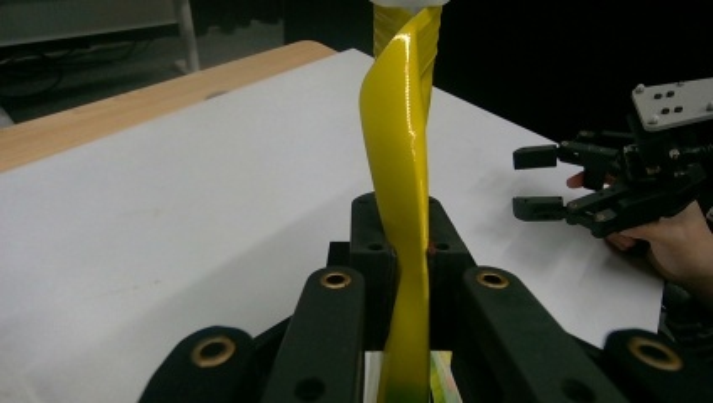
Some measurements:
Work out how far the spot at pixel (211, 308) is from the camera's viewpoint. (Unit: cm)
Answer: roughly 25.3 centimeters
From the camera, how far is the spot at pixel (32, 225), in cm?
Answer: roughly 27.6 centimeters
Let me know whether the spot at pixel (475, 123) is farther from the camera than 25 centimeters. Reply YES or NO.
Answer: YES
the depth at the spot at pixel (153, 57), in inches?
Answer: roughly 66.9 inches
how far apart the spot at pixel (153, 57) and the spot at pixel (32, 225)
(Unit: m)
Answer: roughly 1.733 meters
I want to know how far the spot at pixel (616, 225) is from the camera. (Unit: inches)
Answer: roughly 11.1 inches
